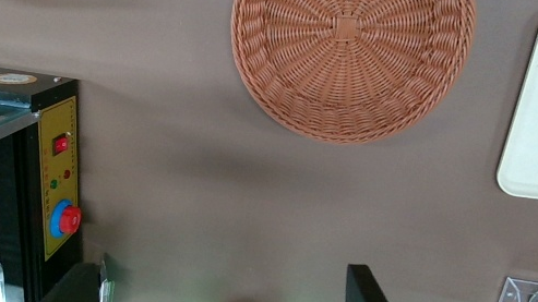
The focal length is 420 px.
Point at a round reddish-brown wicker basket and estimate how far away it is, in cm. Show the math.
Position in the image: (355, 7)
Edges: (231, 20), (474, 20)
Size in the image = 474 − 231 = 243 px
True size ≈ 29.0 cm
Distance from the camera = focal length × true size / size in the image = 420 × 29.0 / 243 = 50.1 cm
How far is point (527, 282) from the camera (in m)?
0.65
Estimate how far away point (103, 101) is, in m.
0.65
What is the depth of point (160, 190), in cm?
68.1
